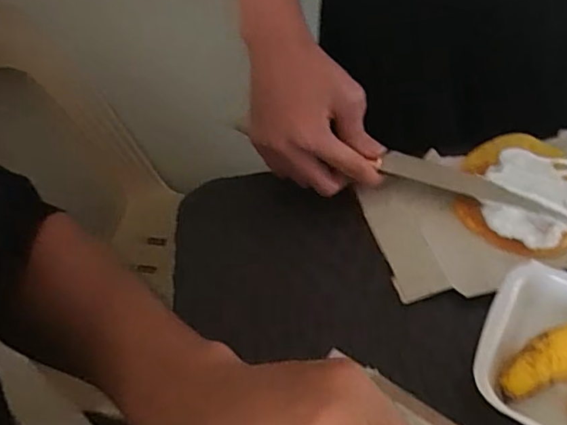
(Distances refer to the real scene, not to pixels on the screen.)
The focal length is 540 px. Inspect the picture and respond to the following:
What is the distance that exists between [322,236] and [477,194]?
0.444 feet

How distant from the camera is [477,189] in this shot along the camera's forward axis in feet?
1.455

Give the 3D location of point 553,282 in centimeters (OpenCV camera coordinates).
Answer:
(18.6, 4.9, 35.4)

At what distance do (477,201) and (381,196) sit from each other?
81 mm

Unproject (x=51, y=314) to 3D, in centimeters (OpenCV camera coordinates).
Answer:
(-13.7, 6.0, 37.4)

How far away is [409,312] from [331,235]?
90 millimetres

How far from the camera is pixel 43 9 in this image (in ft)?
2.651

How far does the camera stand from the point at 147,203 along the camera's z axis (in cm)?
91.9

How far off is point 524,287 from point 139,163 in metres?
0.663

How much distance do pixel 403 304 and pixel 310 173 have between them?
125 millimetres

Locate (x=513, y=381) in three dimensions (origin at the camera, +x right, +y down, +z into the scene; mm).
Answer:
(138, 101, 316)

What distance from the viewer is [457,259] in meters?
0.400

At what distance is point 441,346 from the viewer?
1.201ft

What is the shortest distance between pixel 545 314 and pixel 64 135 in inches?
27.79

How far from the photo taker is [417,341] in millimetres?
372

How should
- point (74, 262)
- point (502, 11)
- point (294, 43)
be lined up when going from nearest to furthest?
point (74, 262), point (294, 43), point (502, 11)

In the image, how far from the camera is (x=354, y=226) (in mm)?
441

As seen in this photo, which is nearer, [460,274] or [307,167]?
[460,274]

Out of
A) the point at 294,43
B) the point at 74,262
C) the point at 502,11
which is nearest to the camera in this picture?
the point at 74,262

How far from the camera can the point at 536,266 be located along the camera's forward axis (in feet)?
1.186

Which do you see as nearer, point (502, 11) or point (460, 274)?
point (460, 274)

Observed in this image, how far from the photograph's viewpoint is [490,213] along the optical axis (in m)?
0.430
